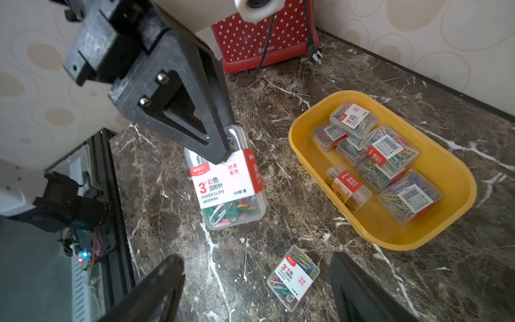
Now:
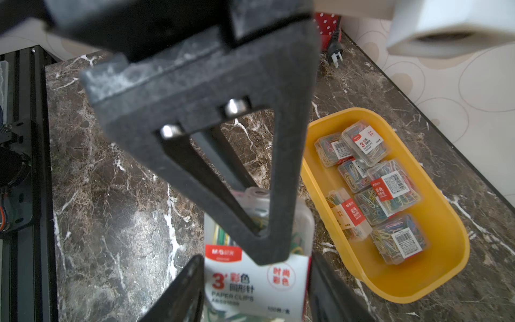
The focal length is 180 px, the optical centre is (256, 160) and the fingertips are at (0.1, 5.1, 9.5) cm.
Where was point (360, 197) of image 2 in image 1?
[361, 169]
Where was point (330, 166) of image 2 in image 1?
[328, 150]
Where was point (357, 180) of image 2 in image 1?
[355, 154]
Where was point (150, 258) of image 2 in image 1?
[195, 258]
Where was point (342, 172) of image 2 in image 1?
[340, 152]
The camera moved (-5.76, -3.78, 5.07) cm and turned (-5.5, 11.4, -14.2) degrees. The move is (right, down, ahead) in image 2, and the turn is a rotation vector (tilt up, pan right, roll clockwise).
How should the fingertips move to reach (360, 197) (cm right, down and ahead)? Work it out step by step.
In image 1: (361, 169)
Lens distortion: small
Corrected for the turn = (361, 169) rotated by (5.5, -11.4, 14.2) degrees = (315, 171)
Parallax in x = 315 - 360 = -45 px
Pixels from centre = 315 - 256 = 59 px
Depth = (focal length * move right - pixels from centre * move ahead) / parallax = (180 * (-5.76) - 59 * 5.07) / (-45) = (-1036.8 - 299.13) / (-45) = -1335.93 / (-45) = 29.7 cm
Right of the camera ~ 17.1 cm
Down from the camera ~ 5.8 cm
Offset = (right, down, depth) - fingertips = (17.1, 5.8, 29.7) - (0.1, 5.1, 9.5) = (17.0, 0.7, 20.2) cm
Between the fingers? no
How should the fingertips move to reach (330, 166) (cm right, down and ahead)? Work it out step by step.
In image 1: (328, 150)
Lens distortion: small
Corrected for the turn = (328, 150) rotated by (5.5, -11.4, 14.2) degrees = (292, 147)
Parallax in x = 292 - 330 = -38 px
Pixels from centre = 292 - 256 = 36 px
Depth = (focal length * move right - pixels from centre * move ahead) / parallax = (180 * (-5.76) - 36 * 5.07) / (-38) = (-1036.8 - 182.52) / (-38) = -1219.32 / (-38) = 32.1 cm
Right of the camera = (x - centre x) * depth / focal length = (330 - 256) * 32.1 / 180 = 13.2 cm
Down from the camera = (y - centre y) * depth / focal length = (166 - 160) * 32.1 / 180 = 1.1 cm
Offset = (right, down, depth) - fingertips = (13.2, 1.1, 32.1) - (0.1, 5.1, 9.5) = (13.1, -4.0, 22.6) cm
Between the fingers? no
